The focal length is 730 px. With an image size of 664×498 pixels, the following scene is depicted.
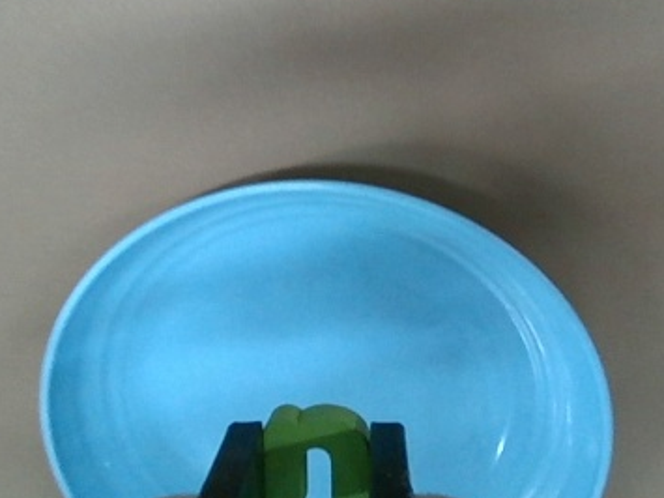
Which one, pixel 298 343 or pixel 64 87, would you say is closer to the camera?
pixel 64 87

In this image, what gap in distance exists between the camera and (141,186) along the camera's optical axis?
0.816 ft

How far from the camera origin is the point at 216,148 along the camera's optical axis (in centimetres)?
24.0

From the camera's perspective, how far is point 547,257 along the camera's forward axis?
24.6 centimetres

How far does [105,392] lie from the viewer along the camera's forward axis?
0.27 m

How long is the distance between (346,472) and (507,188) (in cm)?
12.1

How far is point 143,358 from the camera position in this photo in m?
0.27

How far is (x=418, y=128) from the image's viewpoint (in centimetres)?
23.0

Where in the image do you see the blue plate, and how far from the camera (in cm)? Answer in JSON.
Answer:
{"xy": [165, 330], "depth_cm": 26.5}

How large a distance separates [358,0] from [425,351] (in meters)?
0.12

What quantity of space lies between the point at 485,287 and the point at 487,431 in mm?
61

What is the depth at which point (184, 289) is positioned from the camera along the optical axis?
0.26 metres

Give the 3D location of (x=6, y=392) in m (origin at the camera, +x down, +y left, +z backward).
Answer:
(0.055, 0.127, -0.292)

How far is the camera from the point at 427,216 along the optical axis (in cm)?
22.4

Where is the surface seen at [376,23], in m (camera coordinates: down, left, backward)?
(-0.069, -0.014, -0.218)

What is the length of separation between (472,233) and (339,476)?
0.316ft

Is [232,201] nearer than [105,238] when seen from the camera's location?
Yes

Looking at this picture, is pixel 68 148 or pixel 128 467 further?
pixel 128 467
